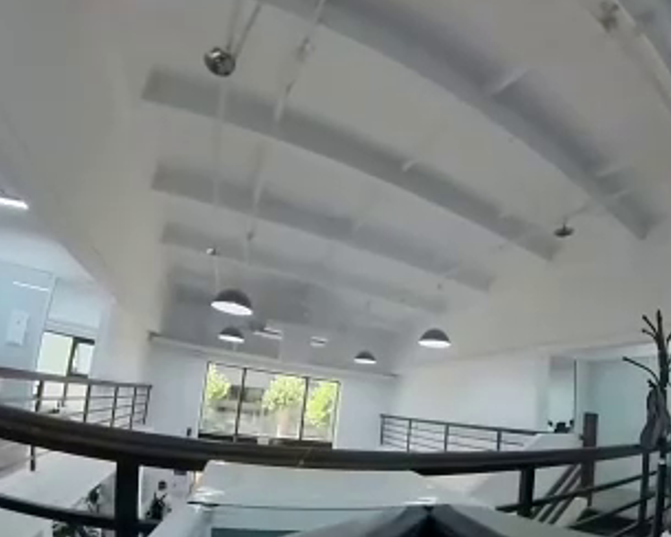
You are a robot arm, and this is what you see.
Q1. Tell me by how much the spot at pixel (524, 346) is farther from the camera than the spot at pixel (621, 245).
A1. 0.77 m

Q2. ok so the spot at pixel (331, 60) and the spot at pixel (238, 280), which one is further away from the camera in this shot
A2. the spot at pixel (238, 280)

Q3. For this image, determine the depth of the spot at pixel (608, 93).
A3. 2.05 m

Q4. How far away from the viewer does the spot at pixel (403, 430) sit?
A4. 5.02 m

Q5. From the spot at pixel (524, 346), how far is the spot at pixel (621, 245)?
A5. 2.05 m

